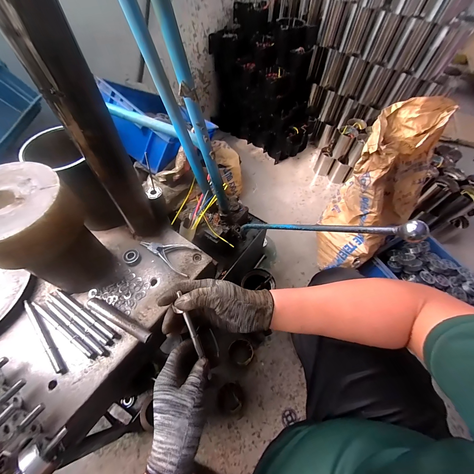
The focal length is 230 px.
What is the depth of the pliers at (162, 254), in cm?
50.3
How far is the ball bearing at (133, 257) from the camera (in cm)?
50.2
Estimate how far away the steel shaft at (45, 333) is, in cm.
41.4
